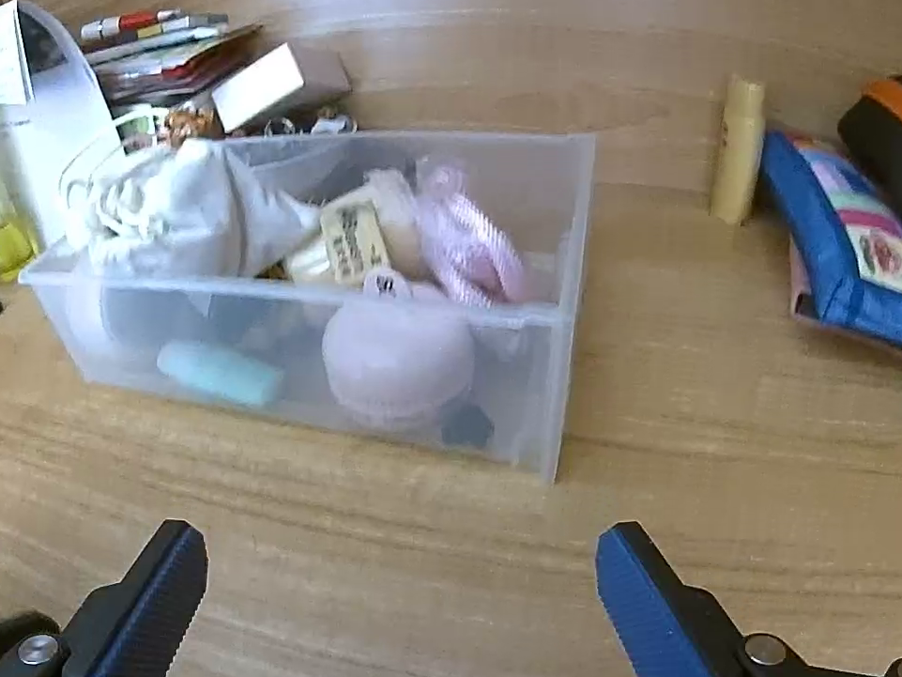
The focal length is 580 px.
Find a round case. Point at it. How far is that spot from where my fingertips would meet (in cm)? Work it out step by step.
Where the fingertips would meet: at (402, 545), depth ~ 12.9 cm
Round case: at (398, 359), depth ~ 19.5 cm
Ahead = object depth - fingertip depth = 19.5 - 12.9 = 6.6 cm
Right of the fingertips ~ -0.1 cm
Down from the fingertips ~ -4.5 cm
Total distance = sqrt(ahead**2 + right**2 + down**2) = sqrt(6.6**2 + (-0.1)**2 + (-4.5)**2) = 8.0 cm
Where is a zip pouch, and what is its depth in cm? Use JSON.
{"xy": [867, 255], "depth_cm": 20.1}
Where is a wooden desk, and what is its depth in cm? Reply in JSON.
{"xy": [407, 603], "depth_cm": 18.3}
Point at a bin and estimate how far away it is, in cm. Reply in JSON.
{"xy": [529, 359], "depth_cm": 17.4}
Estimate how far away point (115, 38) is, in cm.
36.0
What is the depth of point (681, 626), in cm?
7.5
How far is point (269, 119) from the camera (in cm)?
37.1
